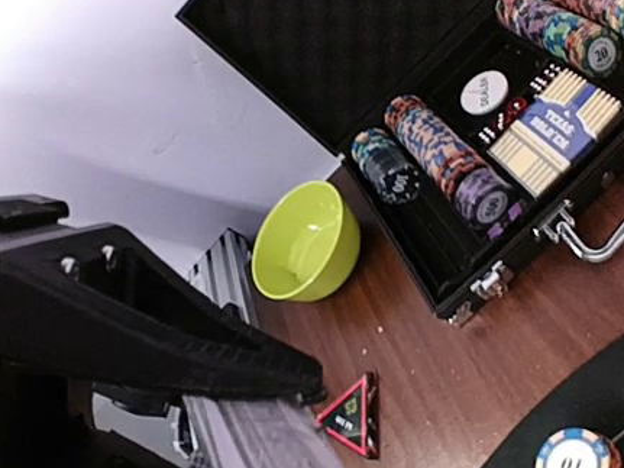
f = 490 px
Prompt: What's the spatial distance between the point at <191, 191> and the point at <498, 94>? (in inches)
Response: They're about 14 inches apart.

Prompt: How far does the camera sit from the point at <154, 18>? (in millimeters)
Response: It's 439 millimeters away.

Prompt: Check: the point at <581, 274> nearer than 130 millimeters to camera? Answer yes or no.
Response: No.

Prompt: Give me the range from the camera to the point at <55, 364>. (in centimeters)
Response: It's about 9 centimeters away.

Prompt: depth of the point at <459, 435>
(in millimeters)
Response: I'd estimate 297 millimeters.

